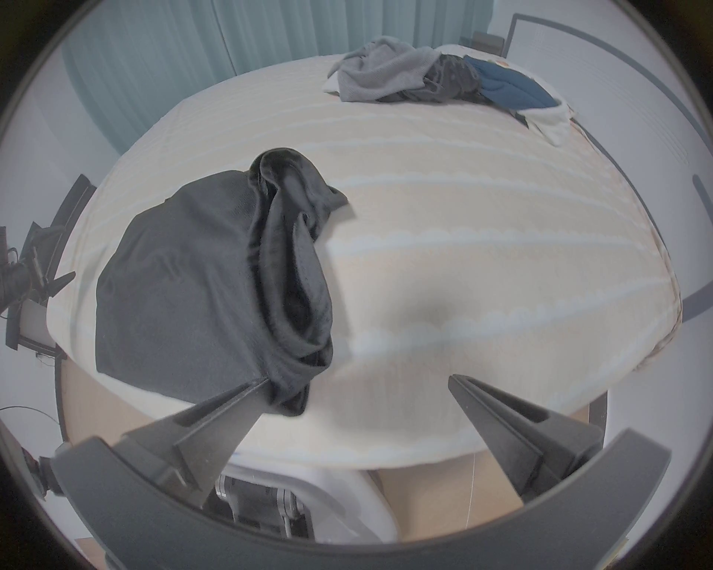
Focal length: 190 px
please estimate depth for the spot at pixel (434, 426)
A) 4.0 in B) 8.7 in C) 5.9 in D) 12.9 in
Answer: A
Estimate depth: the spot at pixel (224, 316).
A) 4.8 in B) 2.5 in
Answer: A
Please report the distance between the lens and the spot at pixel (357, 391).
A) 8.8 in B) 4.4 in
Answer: B
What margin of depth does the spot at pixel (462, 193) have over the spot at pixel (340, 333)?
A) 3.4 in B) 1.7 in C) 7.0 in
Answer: B
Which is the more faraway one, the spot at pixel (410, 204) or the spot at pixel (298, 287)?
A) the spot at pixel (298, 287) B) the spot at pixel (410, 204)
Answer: B
